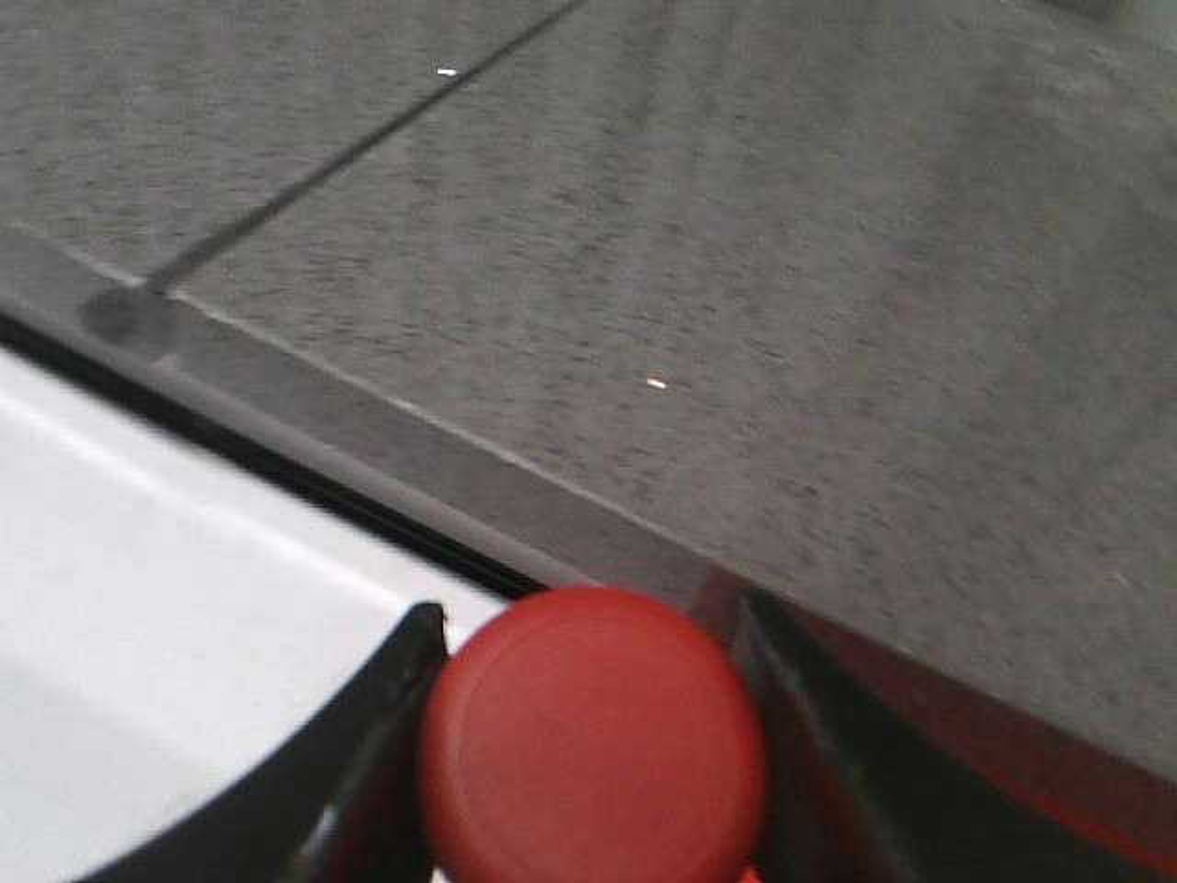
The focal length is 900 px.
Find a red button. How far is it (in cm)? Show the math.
Position in the image: (593, 738)
Edges: (423, 734), (762, 734)
Apparent span = 762 − 423 = 339 px
Actual span ≈ 3.4 cm
Depth = focal length × actual span ÷ apparent span = 900 × 3.4 ÷ 339 = 9.0 cm
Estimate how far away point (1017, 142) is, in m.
0.532
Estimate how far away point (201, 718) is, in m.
0.314
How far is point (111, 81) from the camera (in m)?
0.388
